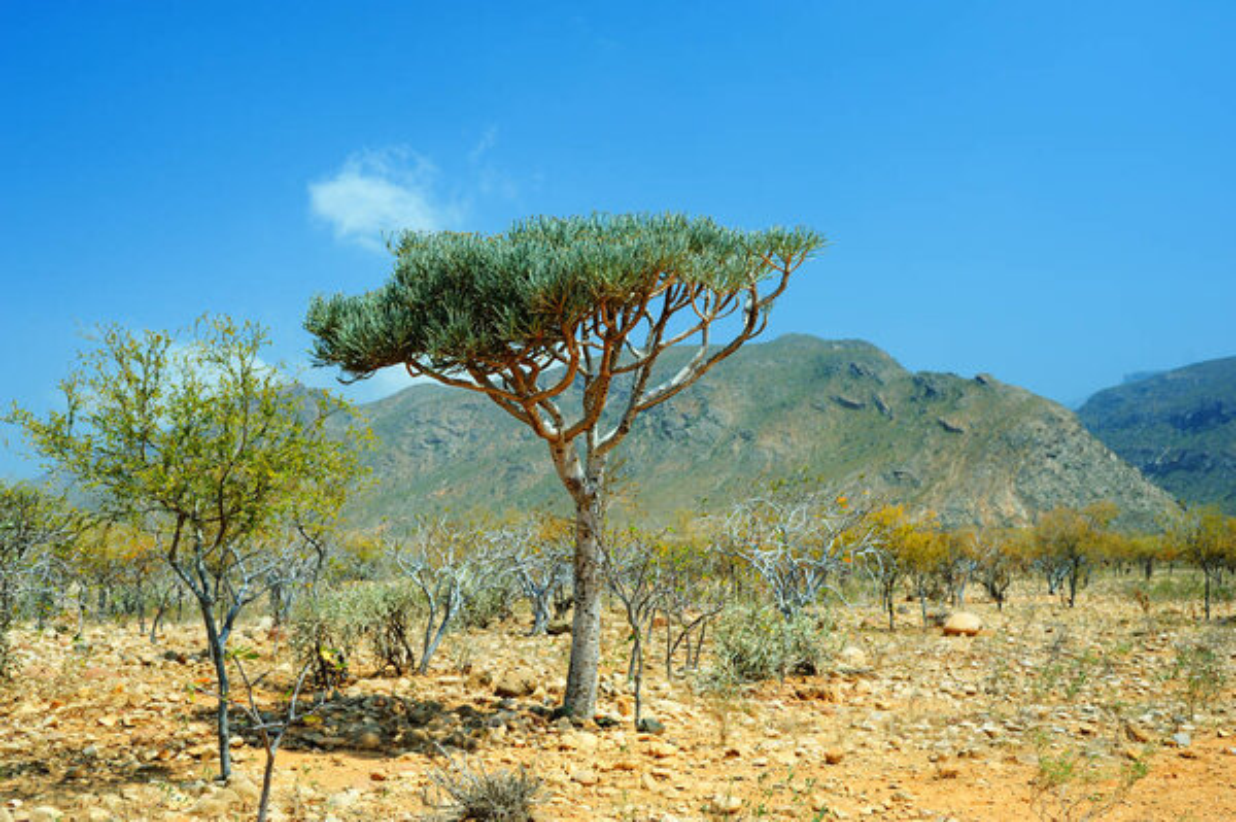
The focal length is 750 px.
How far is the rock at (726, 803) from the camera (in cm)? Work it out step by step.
Edges: (706, 807), (742, 807)
Physical size ≈ 33.8 cm
Size in the image = 742 - 706 = 36 px
Distance = focal length × physical size / size in the image = 750 × 33.8 / 36 = 704.2 cm
